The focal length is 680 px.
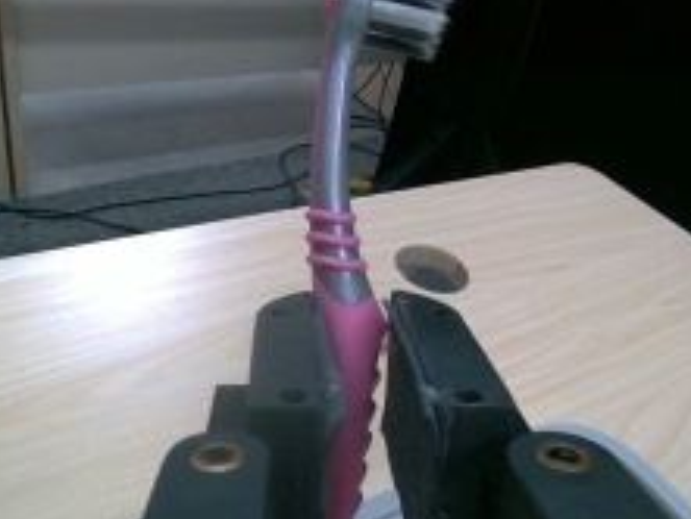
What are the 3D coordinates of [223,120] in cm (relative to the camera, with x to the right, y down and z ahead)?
(-32.8, -37.0, 182.2)

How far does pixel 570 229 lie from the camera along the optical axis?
1.728ft

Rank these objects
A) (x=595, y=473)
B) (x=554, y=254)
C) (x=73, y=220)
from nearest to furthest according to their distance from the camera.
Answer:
(x=595, y=473)
(x=554, y=254)
(x=73, y=220)

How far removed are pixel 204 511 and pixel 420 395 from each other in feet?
0.10

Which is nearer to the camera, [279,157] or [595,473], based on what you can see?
[595,473]

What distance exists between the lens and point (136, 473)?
27.5 centimetres

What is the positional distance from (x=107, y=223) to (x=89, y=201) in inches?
3.66

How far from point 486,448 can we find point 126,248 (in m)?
0.35

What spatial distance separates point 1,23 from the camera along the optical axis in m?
1.23

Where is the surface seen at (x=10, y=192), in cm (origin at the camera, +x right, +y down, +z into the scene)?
(-73.7, -14.9, 144.9)

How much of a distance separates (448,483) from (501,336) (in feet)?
1.11

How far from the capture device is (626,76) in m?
1.15

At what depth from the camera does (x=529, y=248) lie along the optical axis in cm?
49.2

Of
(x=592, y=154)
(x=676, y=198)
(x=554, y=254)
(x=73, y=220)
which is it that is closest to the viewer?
(x=554, y=254)

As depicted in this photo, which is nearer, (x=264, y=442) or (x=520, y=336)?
(x=264, y=442)

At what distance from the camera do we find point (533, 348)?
404mm

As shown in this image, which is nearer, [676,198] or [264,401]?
[264,401]

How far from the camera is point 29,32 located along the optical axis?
128.4cm

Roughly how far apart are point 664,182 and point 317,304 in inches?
45.04

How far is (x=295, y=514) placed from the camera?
0.08m

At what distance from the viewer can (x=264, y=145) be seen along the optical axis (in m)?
1.91

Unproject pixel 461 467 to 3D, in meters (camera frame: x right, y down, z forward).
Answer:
(0.013, 0.024, 0.079)

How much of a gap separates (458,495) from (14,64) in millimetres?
1440
